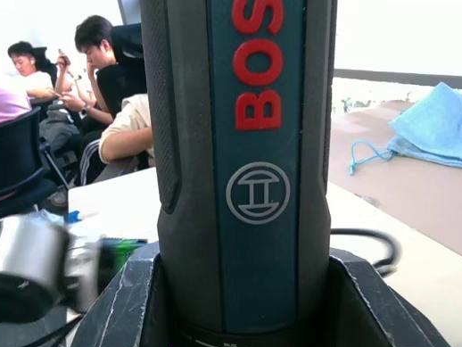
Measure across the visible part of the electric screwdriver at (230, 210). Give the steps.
Physical size: about 3.2 cm
Opposite edges: (161, 210), (327, 210)
Apparent size = 327 - 161 = 166 px
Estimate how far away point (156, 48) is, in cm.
6.2
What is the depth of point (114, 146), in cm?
105.0
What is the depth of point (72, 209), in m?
0.577
